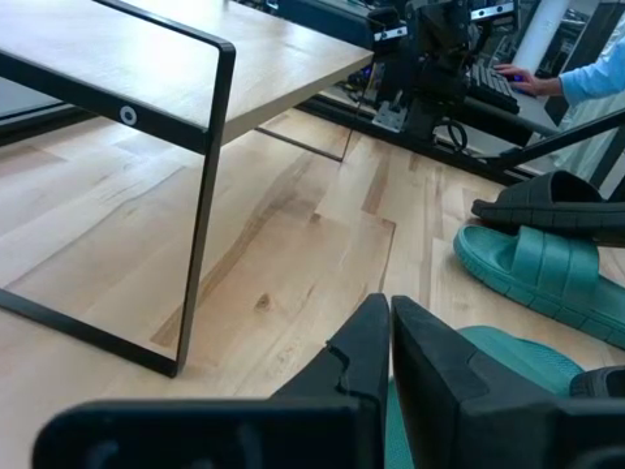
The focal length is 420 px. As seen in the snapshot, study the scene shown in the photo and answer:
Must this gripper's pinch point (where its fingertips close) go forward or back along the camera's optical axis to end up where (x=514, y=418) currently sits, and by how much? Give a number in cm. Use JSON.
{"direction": "back", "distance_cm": 6.8}

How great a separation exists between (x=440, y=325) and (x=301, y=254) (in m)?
0.308

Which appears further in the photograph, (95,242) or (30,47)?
(95,242)

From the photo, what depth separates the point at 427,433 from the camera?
7.0 centimetres

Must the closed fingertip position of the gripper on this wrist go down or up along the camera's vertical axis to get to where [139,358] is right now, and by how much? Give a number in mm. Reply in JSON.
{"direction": "down", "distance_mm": 53}

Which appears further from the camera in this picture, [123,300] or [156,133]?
[123,300]

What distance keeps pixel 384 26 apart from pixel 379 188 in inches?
10.26

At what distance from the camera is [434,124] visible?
71.5 centimetres

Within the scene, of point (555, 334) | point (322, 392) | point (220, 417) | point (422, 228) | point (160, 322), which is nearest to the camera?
point (220, 417)

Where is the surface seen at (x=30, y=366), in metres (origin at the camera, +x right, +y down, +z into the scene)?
(-0.150, 0.071, 0.238)

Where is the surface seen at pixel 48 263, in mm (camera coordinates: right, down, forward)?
(-180, 20, 305)

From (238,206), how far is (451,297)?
0.744 ft

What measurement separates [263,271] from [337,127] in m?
0.413

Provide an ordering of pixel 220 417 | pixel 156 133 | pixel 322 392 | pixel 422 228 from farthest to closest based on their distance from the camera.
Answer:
pixel 422 228
pixel 156 133
pixel 322 392
pixel 220 417

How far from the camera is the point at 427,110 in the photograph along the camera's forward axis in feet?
2.299

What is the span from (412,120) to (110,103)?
604 mm

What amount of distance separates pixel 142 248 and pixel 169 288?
49 mm

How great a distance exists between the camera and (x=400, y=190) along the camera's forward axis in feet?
1.802

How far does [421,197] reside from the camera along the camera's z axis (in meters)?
0.552

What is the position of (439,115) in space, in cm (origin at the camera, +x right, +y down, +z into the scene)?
(21.5, -20.1, 69.8)

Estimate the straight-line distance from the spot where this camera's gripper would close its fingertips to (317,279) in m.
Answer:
0.259

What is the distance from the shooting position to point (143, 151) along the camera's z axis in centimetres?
46.2

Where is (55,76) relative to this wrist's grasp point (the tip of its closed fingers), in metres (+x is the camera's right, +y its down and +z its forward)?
(-0.133, -0.090, 0.089)

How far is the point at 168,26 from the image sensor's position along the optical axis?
0.169m

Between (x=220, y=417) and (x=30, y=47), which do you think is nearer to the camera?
(x=220, y=417)

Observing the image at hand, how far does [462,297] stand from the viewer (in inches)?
15.71

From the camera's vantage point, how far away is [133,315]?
0.936 ft
